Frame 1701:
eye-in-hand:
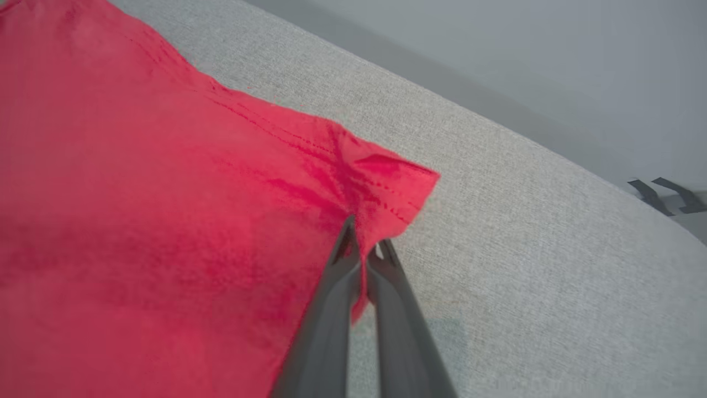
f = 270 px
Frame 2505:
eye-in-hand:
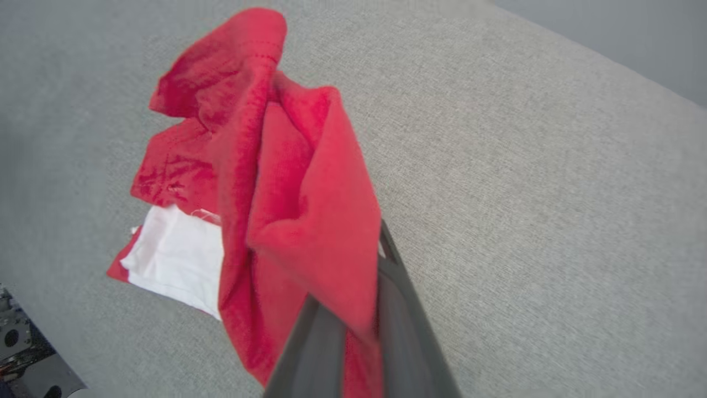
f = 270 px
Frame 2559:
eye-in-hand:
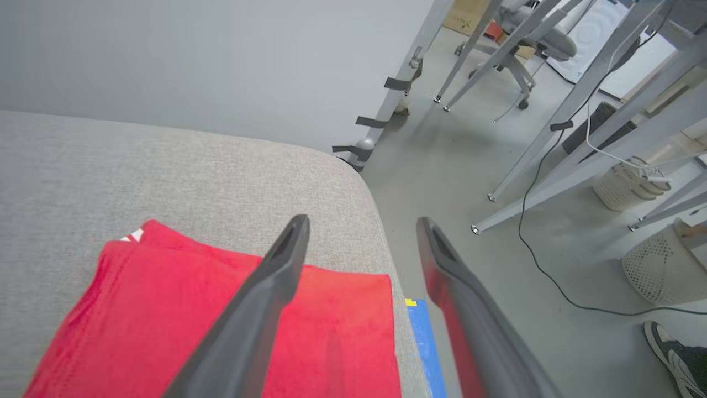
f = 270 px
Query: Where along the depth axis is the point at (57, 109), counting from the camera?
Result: Around 44.4 cm.
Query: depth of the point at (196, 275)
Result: Its depth is about 18.7 cm.
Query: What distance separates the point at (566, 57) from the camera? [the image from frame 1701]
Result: Roughly 31.2 cm from the viewpoint.
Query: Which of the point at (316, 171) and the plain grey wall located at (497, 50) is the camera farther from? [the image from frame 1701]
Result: The plain grey wall located at (497, 50) lies farther out.
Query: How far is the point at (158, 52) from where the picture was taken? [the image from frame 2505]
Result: 24.8 cm.
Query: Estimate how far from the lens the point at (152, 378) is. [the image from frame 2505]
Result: About 18.6 cm from the camera.
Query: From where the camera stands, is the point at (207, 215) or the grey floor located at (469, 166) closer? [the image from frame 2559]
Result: The point at (207, 215) is nearer the lens.
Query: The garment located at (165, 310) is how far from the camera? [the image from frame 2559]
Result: 16.6 cm, roughly.
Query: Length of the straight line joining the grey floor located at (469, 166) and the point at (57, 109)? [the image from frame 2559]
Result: Approximately 136.7 cm.
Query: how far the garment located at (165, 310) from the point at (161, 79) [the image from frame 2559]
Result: It's about 43.0 cm.
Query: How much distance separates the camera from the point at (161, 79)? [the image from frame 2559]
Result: 43.7 cm, roughly.
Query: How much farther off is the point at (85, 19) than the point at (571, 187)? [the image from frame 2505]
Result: I'd say 7.1 cm.
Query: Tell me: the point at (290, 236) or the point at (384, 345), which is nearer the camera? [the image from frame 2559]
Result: The point at (290, 236), I think.
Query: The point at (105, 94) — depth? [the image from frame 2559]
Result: Maybe 44.0 cm.
